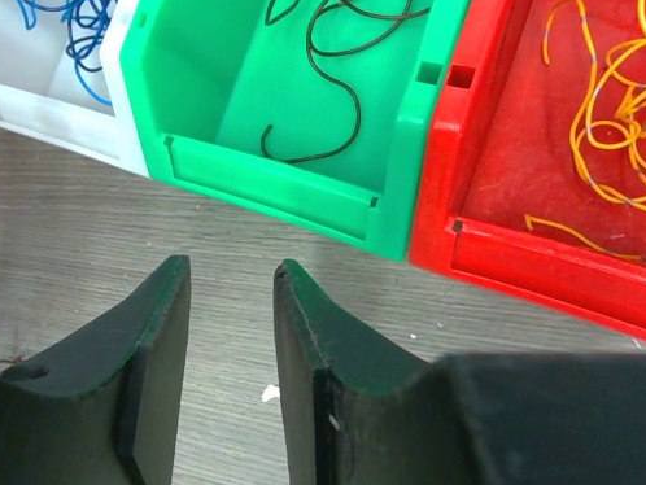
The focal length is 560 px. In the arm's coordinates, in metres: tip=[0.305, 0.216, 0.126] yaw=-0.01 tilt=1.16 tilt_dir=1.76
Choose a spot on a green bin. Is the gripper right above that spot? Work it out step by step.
Green bin: at (221, 79)
Going straight down, the gripper lands at: (335, 298)
Offset right in the picture: about -0.046 m
Offset up in the picture: about 0.104 m
Picture right, in the arm's axes = (cos(yaw), sin(yaw)) = (cos(-0.01), sin(-0.01)) = (1.000, -0.010)
Picture up, in the arm's axes = (-sin(yaw), cos(yaw)) = (0.010, 1.000)
Move = offset right * picture right + offset up * picture up = -0.046 * (1.000, -0.010) + 0.104 * (0.010, 1.000) = (-0.045, 0.104) m
Goal = tip + move = (0.305, 0.216) + (-0.045, 0.104) = (0.260, 0.320) m
Length of the move = sqrt((-0.045)^2 + 0.104^2) = 0.113 m
Lined up (within 0.02 m)? 0.113 >= 0.02, so no
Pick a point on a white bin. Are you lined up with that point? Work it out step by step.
White bin: at (14, 66)
Going straight down, the gripper lands at: (335, 298)
Offset right in the picture: about -0.165 m
Offset up in the picture: about 0.129 m
Picture right, in the arm's axes = (cos(yaw), sin(yaw)) = (cos(-0.01), sin(-0.01)) = (1.000, -0.010)
Picture up, in the arm's axes = (-sin(yaw), cos(yaw)) = (0.010, 1.000)
Move = offset right * picture right + offset up * picture up = -0.165 * (1.000, -0.010) + 0.129 * (0.010, 1.000) = (-0.164, 0.131) m
Goal = tip + move = (0.305, 0.216) + (-0.164, 0.131) = (0.141, 0.347) m
Length of the move = sqrt((-0.164)^2 + 0.131^2) = 0.210 m
Lined up (within 0.02 m)? 0.210 >= 0.02, so no
